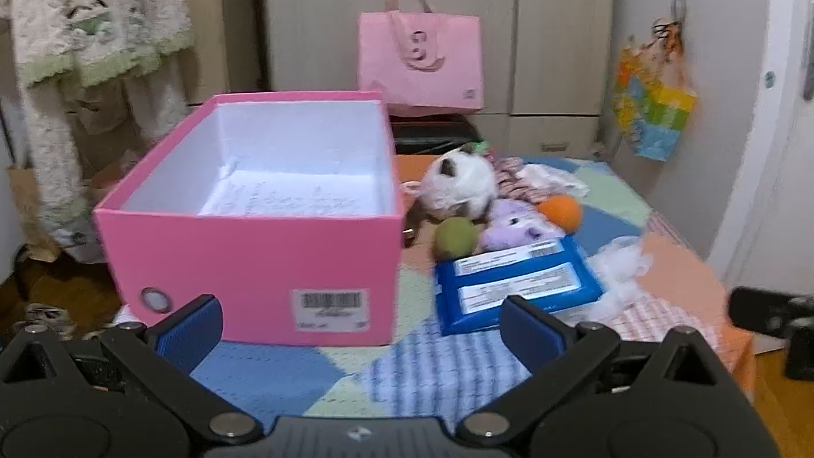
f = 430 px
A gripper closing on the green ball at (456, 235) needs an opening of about 0.038 meters.
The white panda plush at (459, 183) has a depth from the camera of 0.410 meters.
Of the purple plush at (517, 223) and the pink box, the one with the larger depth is the purple plush.
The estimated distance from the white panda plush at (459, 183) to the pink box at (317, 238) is 0.209 meters.
